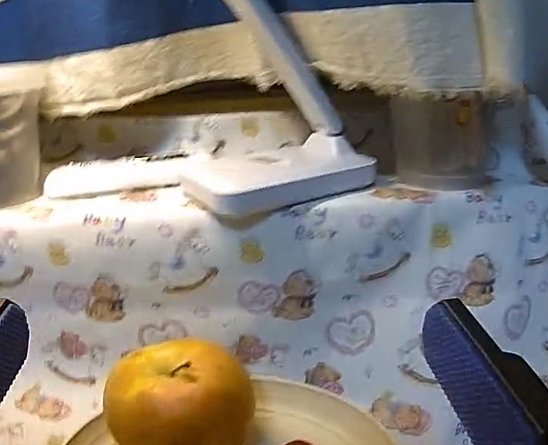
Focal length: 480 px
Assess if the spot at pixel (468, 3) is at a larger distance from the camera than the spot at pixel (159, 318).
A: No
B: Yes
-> A: No
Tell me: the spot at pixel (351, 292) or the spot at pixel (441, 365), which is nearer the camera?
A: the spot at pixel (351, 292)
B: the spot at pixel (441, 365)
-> B: the spot at pixel (441, 365)
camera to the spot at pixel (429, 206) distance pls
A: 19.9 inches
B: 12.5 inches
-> B: 12.5 inches
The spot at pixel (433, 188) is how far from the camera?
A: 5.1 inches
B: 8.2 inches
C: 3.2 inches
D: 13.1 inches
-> D: 13.1 inches
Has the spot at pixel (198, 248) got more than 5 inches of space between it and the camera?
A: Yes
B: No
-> A: Yes
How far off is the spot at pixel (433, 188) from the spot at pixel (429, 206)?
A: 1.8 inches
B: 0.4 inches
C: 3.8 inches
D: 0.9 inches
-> D: 0.9 inches
